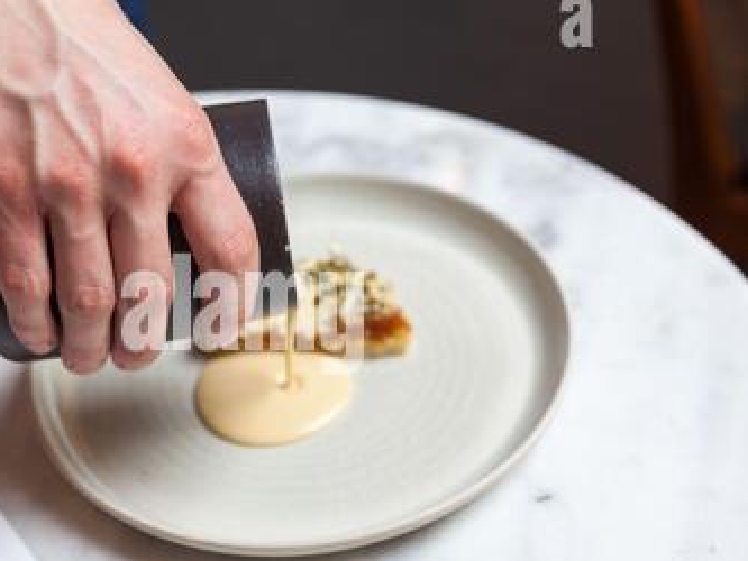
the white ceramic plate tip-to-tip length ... 0.235 metres
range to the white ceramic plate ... 0.962 metres
